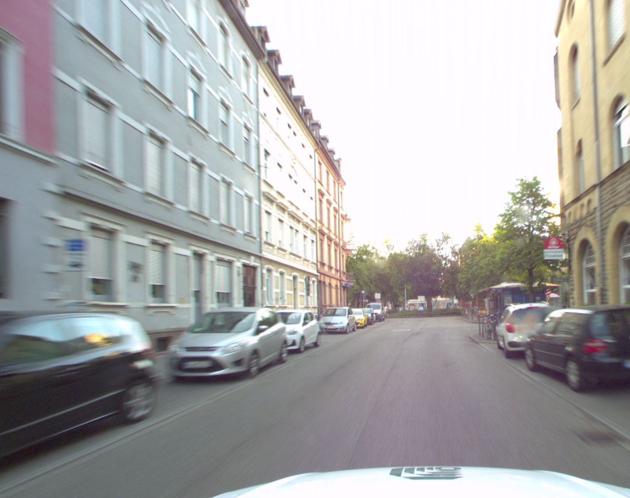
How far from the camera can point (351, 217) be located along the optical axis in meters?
52.8

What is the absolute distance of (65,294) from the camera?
38.2 feet

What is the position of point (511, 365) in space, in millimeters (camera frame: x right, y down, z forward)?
(4898, 2860, 9925)

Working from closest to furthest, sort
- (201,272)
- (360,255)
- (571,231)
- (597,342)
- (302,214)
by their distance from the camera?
1. (597,342)
2. (571,231)
3. (201,272)
4. (302,214)
5. (360,255)

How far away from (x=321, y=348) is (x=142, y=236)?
6989mm

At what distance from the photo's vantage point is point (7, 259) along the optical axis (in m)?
11.1

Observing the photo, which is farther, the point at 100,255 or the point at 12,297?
the point at 100,255

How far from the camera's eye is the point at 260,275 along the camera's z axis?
2510 centimetres

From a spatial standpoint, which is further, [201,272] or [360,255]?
[360,255]

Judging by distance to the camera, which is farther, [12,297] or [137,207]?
[137,207]

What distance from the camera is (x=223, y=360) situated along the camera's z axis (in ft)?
31.4

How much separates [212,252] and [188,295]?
8.61 feet

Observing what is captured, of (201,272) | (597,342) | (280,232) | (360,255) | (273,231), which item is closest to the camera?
(597,342)

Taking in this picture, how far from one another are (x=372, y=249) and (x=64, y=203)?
5216cm

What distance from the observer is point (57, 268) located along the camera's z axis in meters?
12.0

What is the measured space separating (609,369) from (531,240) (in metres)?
27.2

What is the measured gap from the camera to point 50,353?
5905 mm

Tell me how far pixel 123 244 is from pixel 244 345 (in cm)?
647

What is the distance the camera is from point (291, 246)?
105 feet

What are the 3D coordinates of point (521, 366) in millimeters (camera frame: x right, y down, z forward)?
(4992, 2788, 9555)

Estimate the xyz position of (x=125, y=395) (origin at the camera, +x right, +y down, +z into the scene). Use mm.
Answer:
(-2460, 1992, 6462)

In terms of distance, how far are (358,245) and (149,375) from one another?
168 ft

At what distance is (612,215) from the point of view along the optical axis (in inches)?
485
